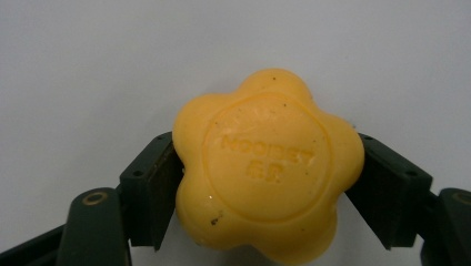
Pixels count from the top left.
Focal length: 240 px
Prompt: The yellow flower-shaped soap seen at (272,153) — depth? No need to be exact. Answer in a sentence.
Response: The yellow flower-shaped soap seen at (272,153) is at a depth of 6 cm.

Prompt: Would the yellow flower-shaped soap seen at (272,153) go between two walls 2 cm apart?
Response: no

